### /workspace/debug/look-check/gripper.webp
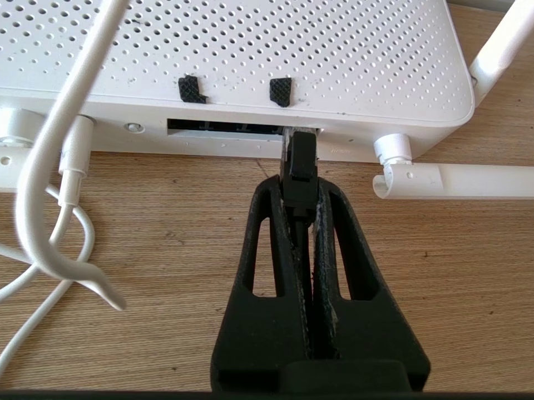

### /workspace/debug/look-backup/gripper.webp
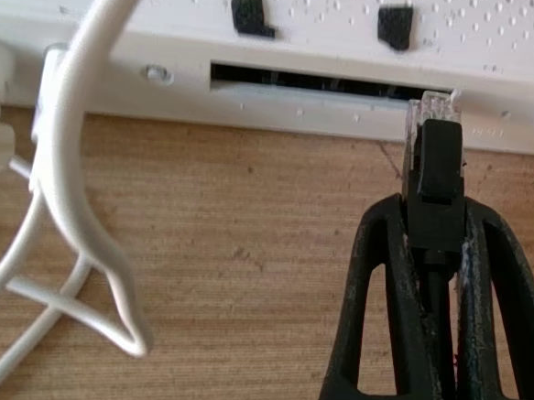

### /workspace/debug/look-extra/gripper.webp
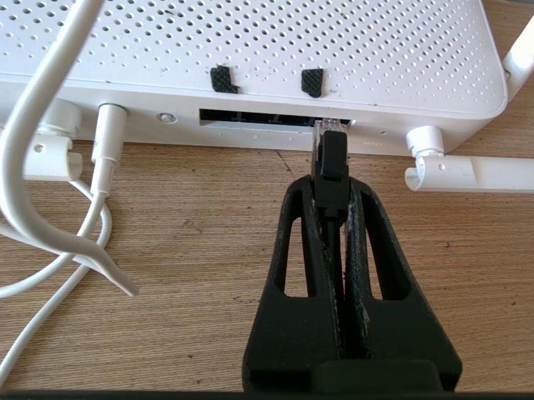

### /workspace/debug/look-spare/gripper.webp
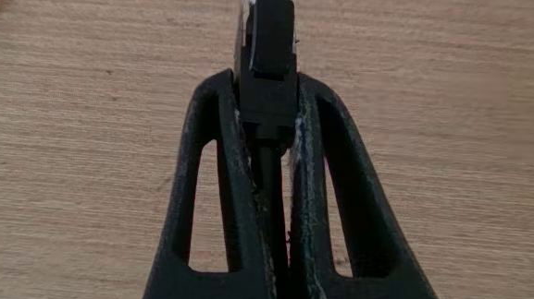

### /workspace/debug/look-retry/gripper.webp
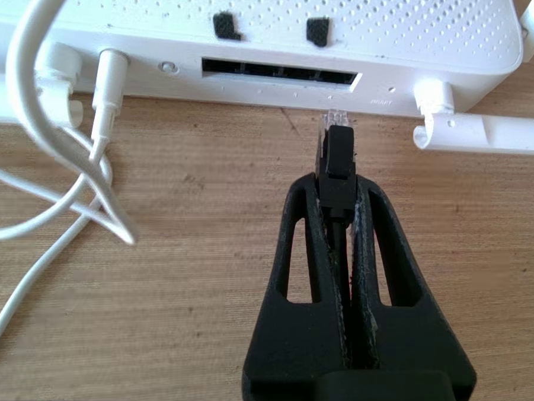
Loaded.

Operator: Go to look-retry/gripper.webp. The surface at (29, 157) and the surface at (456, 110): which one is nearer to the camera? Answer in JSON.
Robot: {"estimate": "surface at (29, 157)"}
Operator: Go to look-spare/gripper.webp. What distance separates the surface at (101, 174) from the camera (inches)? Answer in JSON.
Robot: {"estimate_in": 6.8}
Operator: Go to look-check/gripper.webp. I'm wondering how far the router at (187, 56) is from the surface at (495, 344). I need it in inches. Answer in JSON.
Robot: {"estimate_in": 7.1}
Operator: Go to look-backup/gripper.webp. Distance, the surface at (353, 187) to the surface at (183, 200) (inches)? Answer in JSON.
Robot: {"estimate_in": 1.8}
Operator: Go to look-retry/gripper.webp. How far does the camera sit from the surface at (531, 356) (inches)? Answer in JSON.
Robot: {"estimate_in": 5.8}
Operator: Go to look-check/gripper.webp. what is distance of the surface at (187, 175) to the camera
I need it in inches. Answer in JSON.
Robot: {"estimate_in": 6.1}
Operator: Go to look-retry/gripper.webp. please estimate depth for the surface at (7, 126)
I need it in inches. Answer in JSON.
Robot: {"estimate_in": 6.0}
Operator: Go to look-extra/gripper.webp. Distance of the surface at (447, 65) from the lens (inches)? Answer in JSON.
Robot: {"estimate_in": 6.0}
